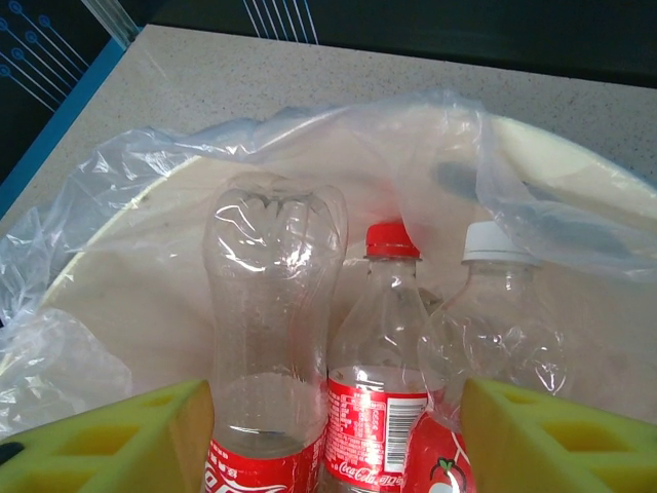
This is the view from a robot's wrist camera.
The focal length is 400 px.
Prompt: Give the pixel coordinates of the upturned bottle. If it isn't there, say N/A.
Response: <271, 307>

